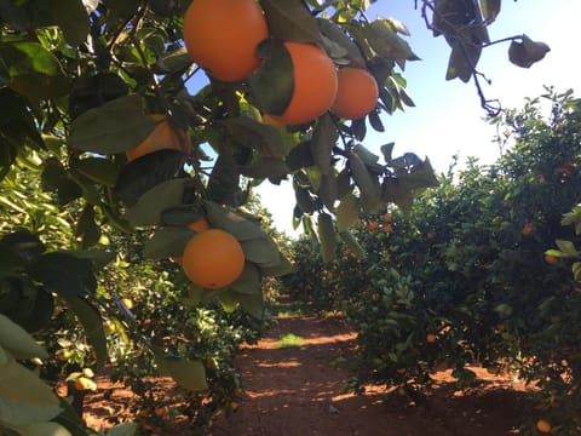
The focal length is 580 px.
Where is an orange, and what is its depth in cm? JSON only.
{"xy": [309, 84], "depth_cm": 53.0}
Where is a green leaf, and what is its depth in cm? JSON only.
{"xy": [111, 126], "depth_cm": 61.3}
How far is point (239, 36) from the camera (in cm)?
50.5
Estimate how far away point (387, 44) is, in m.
0.699
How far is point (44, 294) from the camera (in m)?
0.678
